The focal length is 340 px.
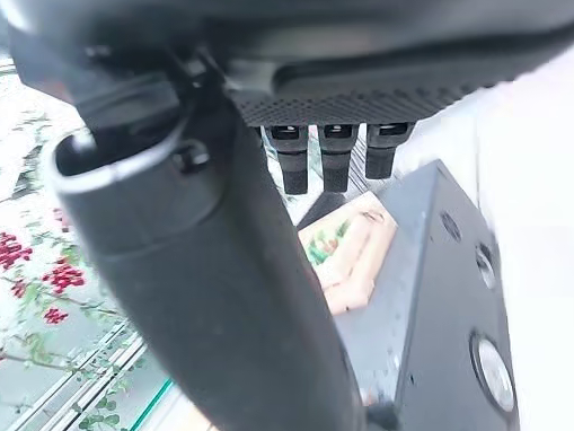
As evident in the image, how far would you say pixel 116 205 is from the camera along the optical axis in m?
0.05

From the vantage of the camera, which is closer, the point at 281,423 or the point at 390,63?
the point at 390,63

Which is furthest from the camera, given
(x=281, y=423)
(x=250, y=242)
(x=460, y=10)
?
(x=281, y=423)

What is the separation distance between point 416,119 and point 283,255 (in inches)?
1.98

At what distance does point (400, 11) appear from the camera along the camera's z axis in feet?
0.13

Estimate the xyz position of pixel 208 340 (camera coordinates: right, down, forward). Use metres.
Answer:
(-0.015, 0.024, 0.065)

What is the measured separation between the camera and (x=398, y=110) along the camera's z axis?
0.256 ft

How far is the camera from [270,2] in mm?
44

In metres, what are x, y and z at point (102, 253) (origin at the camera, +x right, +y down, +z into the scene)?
(-0.028, 0.006, 0.053)

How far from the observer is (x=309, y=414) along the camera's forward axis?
3.28 inches

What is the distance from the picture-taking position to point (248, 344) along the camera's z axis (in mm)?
68

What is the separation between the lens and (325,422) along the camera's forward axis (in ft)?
0.28

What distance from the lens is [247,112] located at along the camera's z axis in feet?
0.25

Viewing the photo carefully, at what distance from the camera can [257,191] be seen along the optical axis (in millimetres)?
62

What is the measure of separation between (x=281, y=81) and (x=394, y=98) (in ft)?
0.08

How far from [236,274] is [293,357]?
0.090 feet

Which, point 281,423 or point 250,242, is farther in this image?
point 281,423

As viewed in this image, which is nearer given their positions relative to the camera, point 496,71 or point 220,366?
point 496,71

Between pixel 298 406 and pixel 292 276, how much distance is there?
0.04 m

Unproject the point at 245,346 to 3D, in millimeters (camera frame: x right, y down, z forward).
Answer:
(-8, 26, 68)

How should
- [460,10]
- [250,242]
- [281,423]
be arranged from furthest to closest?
[281,423] > [250,242] > [460,10]

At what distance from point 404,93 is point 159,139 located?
4.6 centimetres
